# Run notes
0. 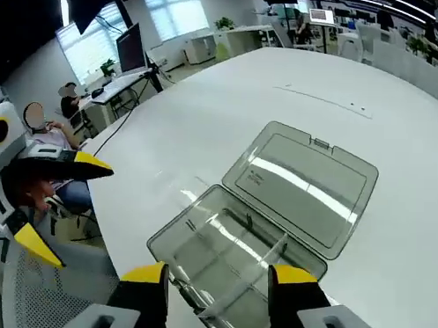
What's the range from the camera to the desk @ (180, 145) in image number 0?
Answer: 0.4 m.
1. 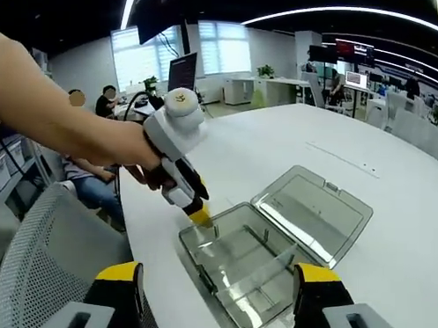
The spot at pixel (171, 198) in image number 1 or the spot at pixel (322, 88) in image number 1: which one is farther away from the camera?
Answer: The spot at pixel (322, 88) in image number 1.
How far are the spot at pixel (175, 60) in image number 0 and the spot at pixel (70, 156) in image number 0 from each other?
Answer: 4.7 m.
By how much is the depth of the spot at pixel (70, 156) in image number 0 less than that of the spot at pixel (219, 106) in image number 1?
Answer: 4.3 m.
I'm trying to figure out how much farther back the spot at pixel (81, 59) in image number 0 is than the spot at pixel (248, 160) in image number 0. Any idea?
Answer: 2.3 m.
